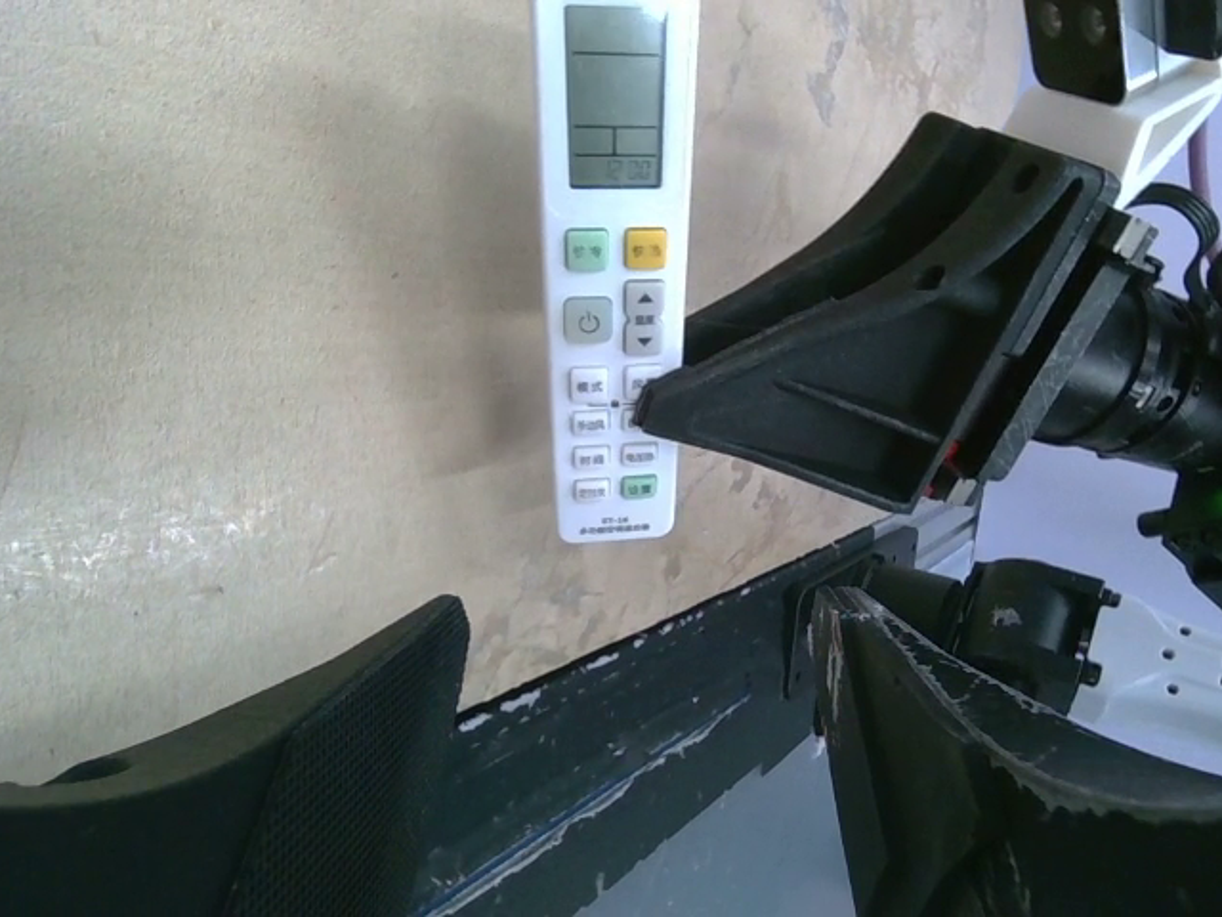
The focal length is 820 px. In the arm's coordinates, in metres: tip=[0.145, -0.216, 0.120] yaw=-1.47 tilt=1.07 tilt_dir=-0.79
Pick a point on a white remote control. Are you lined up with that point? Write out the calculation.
White remote control: at (617, 46)
Going straight down, the gripper lands at: (295, 492)
Offset right in the picture ~ 0.037 m
Offset up in the picture ~ 0.103 m
Picture right, in the arm's axes = (cos(yaw), sin(yaw)) = (cos(-1.47), sin(-1.47)) = (0.101, -0.995)
Picture up, in the arm's axes = (-sin(yaw), cos(yaw)) = (0.995, 0.101)
Move = offset right * picture right + offset up * picture up = 0.037 * (0.101, -0.995) + 0.103 * (0.995, 0.101) = (0.106, -0.026) m
New position = tip + move = (0.145, -0.216) + (0.106, -0.026) = (0.251, -0.242) m
Length of the move = sqrt(0.106**2 + (-0.026)**2) = 0.109 m
Lined up (within 0.02 m)? 0.109 >= 0.02, so no
